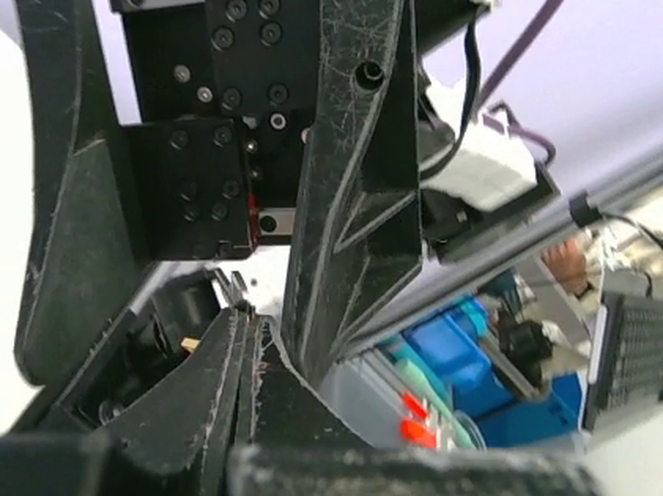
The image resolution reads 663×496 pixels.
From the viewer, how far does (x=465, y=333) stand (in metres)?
1.19

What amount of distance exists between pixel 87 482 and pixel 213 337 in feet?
0.28

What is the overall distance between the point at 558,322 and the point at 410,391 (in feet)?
0.93

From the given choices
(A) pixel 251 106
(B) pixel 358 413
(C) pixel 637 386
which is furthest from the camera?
(B) pixel 358 413

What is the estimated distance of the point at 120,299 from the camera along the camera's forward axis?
0.19m

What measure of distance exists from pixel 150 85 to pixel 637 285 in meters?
0.67

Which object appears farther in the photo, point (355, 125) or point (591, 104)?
point (591, 104)

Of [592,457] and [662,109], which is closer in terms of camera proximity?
[662,109]

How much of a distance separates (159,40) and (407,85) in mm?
84

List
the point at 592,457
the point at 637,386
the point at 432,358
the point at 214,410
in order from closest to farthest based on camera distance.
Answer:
the point at 214,410
the point at 637,386
the point at 432,358
the point at 592,457

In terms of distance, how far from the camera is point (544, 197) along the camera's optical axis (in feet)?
1.65

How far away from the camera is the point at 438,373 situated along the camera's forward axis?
1158 mm

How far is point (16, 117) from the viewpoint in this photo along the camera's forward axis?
67.6 centimetres

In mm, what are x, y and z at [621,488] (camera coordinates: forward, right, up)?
(2438, 1092, -913)

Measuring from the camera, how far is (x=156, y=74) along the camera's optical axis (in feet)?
0.67

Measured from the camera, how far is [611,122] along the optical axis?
2.328 feet

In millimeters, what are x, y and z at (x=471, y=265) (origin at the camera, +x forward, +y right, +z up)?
(822, 179, -22)

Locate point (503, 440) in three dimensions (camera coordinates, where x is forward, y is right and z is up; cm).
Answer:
(274.5, 73.5, -83.0)

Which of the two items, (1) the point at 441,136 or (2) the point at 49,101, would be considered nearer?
(2) the point at 49,101

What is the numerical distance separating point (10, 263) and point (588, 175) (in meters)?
0.64

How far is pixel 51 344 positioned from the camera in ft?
0.50

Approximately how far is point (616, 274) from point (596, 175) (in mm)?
127

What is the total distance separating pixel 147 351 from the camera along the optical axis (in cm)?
61.8
